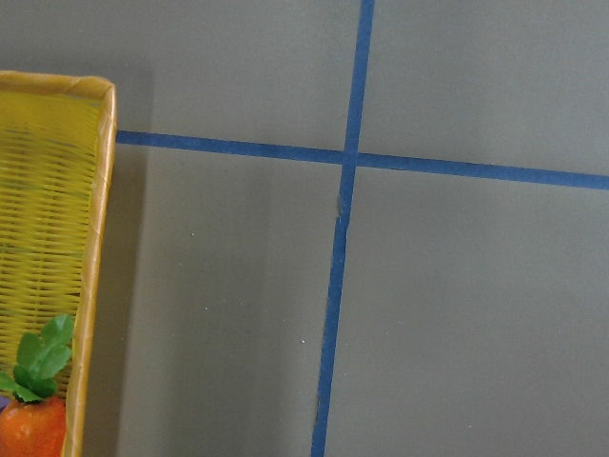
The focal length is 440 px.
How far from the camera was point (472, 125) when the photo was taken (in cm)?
32.6

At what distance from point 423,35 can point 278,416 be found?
0.31 metres

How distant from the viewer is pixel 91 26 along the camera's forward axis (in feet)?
1.13

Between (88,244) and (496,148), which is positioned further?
(496,148)

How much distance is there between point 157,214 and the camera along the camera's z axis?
1.105 feet

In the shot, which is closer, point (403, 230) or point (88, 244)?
point (88, 244)

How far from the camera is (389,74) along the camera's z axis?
330 mm

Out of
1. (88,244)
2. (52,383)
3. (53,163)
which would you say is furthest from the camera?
(53,163)

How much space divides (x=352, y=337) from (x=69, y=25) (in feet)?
1.07

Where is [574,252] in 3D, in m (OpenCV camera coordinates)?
(0.197, 0.019, 0.322)

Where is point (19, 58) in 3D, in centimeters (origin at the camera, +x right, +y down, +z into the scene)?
(-22.6, -13.3, 34.6)

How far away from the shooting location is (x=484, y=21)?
0.33m

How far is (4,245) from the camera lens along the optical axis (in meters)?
0.34

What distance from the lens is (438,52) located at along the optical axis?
32.8 cm

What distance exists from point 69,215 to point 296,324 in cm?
19.0

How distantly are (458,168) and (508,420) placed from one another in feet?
0.62

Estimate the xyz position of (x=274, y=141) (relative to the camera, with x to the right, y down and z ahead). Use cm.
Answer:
(-2.4, -6.5, 33.5)

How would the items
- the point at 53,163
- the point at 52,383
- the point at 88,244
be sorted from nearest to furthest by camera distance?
the point at 88,244, the point at 52,383, the point at 53,163

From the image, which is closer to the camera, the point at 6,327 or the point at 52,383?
the point at 52,383

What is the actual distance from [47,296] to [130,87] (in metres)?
0.17

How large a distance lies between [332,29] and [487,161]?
0.15 metres

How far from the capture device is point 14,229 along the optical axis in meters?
0.33

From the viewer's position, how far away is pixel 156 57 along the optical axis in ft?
1.11
